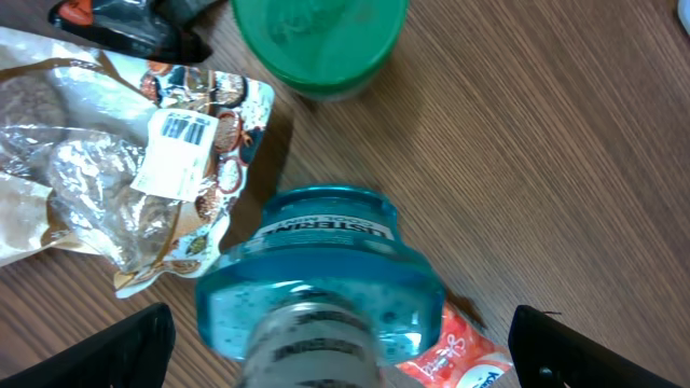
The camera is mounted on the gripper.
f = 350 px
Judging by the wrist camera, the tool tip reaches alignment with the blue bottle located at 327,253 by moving up.
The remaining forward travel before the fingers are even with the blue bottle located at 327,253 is 12 mm.
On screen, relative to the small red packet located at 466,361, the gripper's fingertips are higher.
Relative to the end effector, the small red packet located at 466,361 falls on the right.
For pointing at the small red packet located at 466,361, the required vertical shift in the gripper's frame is down.
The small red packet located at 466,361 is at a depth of 212 mm.
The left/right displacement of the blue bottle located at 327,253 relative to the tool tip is 4 mm left.
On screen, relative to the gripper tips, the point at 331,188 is higher.
